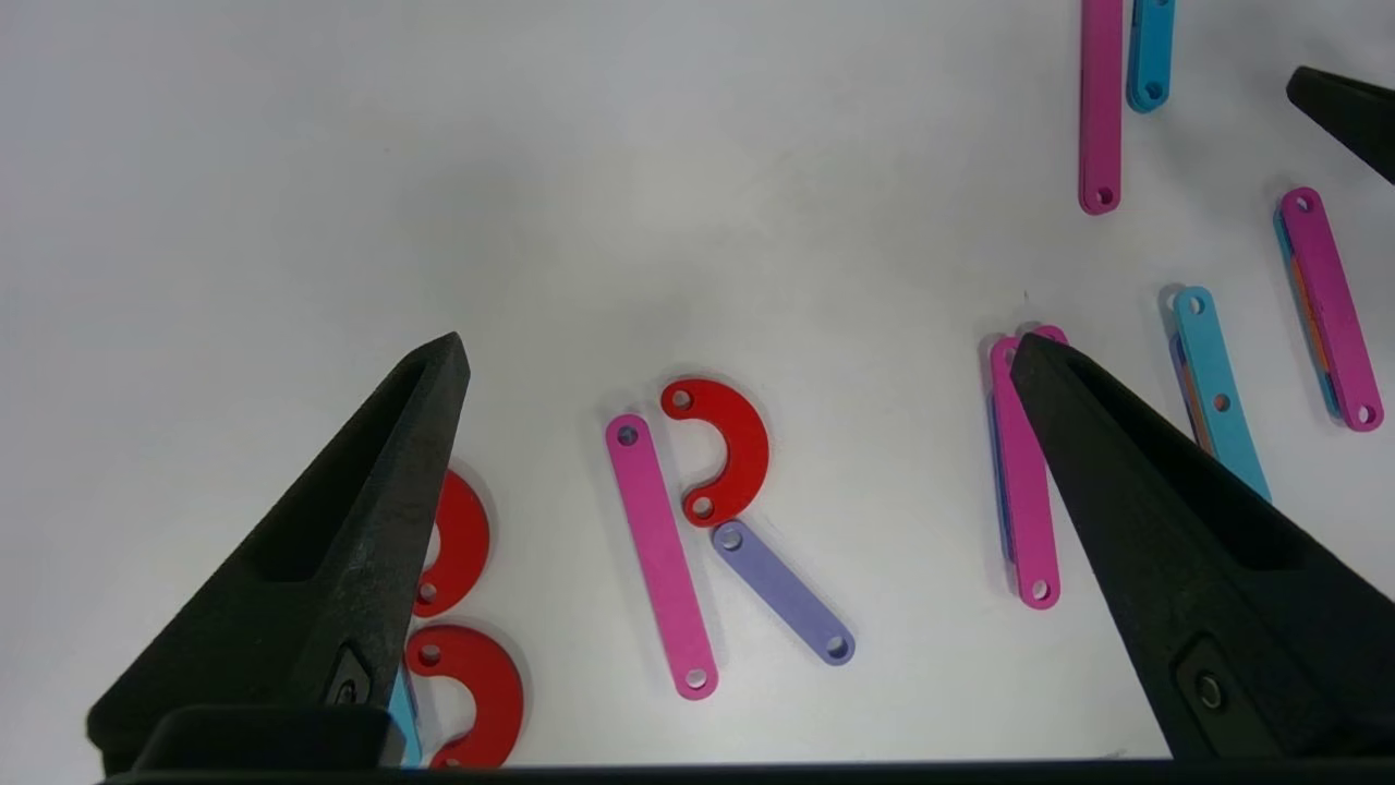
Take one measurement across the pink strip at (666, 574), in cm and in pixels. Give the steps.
Real size ~ 13.2 cm
Endpoints: (621, 415), (701, 697)
Size in the image = sqrt((701 - 621)**2 + (697 - 415)**2) = 293 px
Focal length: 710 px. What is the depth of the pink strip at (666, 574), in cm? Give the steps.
Depth = focal length * real size / size in the image = 710 * 13.2 / 293 = 32.0 cm
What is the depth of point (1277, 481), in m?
0.360
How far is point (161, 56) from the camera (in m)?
0.321
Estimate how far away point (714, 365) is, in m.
0.334
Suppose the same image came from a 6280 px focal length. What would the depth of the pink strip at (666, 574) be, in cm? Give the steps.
Depth = focal length * real size / size in the image = 6280 * 13.2 / 293 = 282.9 cm
